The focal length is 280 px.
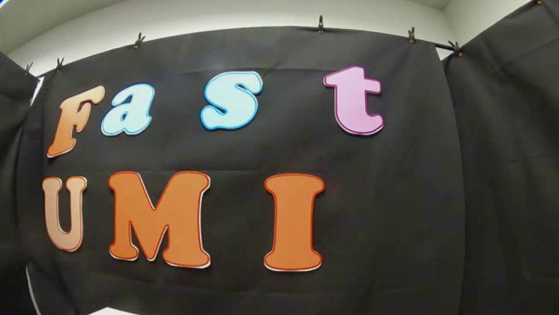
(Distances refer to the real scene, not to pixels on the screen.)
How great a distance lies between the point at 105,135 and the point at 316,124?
2.326 ft

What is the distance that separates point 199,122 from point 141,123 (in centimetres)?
21.1

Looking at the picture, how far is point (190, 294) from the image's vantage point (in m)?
0.64

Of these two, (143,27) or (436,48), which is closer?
(436,48)

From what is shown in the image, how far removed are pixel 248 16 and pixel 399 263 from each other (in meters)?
1.34

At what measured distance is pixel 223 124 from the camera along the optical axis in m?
0.79

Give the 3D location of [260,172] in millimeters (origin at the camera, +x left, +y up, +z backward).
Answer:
(51, -45, -741)

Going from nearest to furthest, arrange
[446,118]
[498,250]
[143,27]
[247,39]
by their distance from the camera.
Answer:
[498,250] → [446,118] → [247,39] → [143,27]

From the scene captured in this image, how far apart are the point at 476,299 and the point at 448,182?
1.396 feet

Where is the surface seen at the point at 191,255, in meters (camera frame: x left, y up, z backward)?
(0.248, -0.291, -0.672)

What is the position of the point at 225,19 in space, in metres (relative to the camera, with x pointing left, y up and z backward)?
(0.284, 0.783, -1.172)

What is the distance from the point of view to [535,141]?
496 mm

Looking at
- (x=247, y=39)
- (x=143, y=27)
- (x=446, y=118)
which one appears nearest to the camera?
(x=446, y=118)

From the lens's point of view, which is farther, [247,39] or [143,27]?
[143,27]

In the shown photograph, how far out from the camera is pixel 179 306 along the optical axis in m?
0.63

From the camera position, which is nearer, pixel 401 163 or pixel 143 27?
pixel 401 163

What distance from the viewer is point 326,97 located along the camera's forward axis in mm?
821

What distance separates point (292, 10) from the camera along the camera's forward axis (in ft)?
3.93

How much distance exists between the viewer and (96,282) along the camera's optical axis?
0.66m

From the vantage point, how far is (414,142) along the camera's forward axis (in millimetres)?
769

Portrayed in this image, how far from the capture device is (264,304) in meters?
0.62

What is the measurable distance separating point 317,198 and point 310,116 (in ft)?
0.91

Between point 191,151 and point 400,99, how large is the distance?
67.9cm
